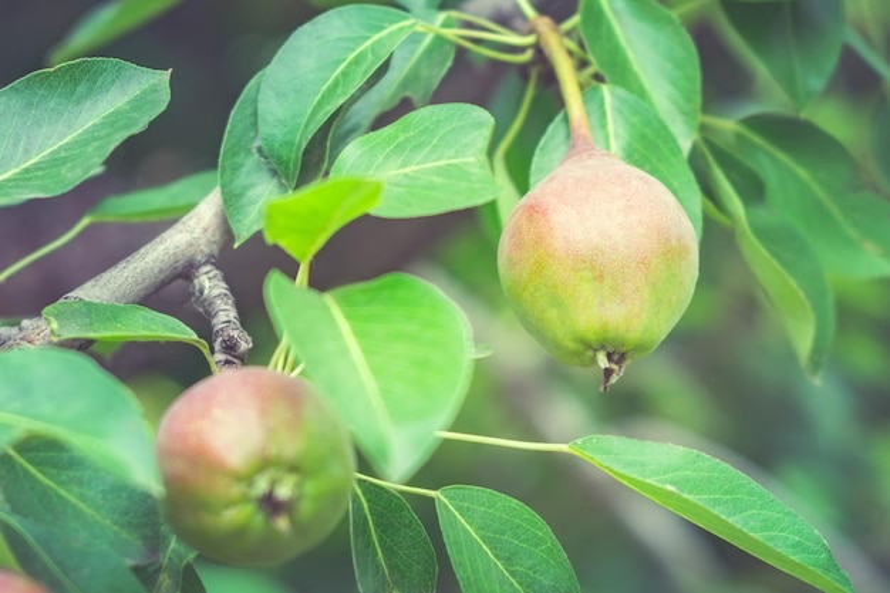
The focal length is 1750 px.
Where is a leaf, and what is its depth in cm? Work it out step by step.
Position in the image: (775, 256)
Endpoints: (707, 142), (826, 353)
Size in the image = √((826 - 707)² + (353 - 142)²) = 242 px
True size ≈ 6.7 cm
Depth = focal length · true size / size in the image = 1750 · 6.7 / 242 = 48.5 cm
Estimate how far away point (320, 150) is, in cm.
42.6
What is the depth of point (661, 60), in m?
0.462
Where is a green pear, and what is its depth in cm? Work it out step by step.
Position in the image: (597, 262)
Endpoints: (586, 142), (606, 390)
Size in the image = √((606 - 586)² + (390 - 142)²) = 249 px
True size ≈ 5.4 cm
Depth = focal length · true size / size in the image = 1750 · 5.4 / 249 = 38.0 cm
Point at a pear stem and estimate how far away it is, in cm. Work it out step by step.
Position in the image: (565, 81)
Endpoints: (543, 16), (586, 147)
Size in the image = √((586 - 543)² + (147 - 16)²) = 138 px
True size ≈ 3.6 cm
Depth = focal length · true size / size in the image = 1750 · 3.6 / 138 = 45.7 cm
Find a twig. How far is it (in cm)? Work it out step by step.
Position in the image: (221, 316)
Endpoints: (202, 263), (238, 366)
Size in the image = √((238 - 202)² + (366 - 263)²) = 109 px
True size ≈ 2.5 cm
Depth = focal length · true size / size in the image = 1750 · 2.5 / 109 = 40.1 cm
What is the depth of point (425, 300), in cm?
33.7
